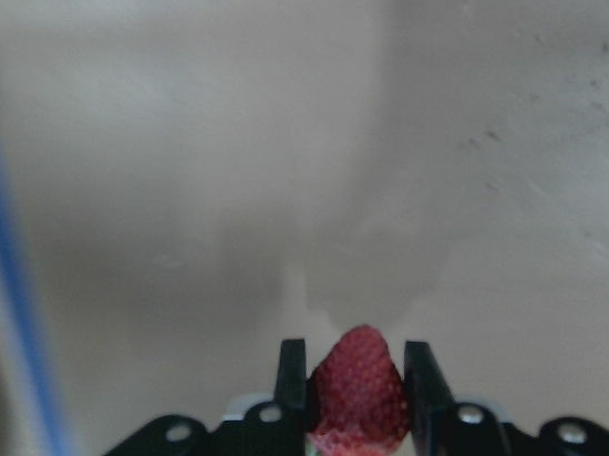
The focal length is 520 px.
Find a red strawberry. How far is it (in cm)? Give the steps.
Pixel: (362, 425)
Edges: (318, 397), (406, 400)
Apparent size = sqrt((406 - 318)^2 + (400 - 397)^2) = 88 px
Real size ≈ 2.3 cm
Depth = focal length * real size / apparent size = 520 * 2.3 / 88 = 13.6 cm
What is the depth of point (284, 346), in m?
0.151
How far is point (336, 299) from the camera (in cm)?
19.5
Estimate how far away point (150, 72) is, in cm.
15.9
